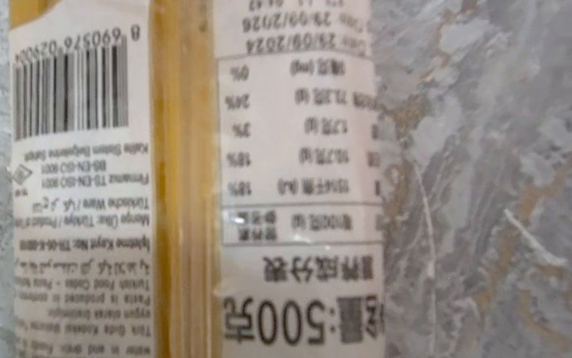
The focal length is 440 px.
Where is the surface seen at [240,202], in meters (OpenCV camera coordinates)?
(-0.009, 0.004, 0.081)

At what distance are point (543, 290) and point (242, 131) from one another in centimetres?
8.4

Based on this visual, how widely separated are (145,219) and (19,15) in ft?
0.170

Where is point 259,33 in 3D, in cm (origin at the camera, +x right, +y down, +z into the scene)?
(-0.6, -2.6, 8.9)

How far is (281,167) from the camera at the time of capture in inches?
3.32

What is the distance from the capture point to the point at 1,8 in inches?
4.22

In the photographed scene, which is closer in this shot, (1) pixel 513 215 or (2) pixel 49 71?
(2) pixel 49 71

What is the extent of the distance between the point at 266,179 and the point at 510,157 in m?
0.070

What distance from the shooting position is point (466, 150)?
12.6cm

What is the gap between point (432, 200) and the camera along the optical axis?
123 mm

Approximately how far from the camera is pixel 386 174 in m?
0.122

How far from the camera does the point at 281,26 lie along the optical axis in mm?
90

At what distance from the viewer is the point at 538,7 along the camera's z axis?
133mm

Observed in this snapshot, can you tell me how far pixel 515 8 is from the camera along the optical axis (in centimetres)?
13.2

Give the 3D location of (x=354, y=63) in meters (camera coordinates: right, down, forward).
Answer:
(0.012, -0.021, 0.098)

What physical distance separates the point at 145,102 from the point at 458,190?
80 millimetres

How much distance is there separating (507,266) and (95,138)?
101 mm

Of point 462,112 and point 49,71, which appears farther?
point 462,112

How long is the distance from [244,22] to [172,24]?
14mm

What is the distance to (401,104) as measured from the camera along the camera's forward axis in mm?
124
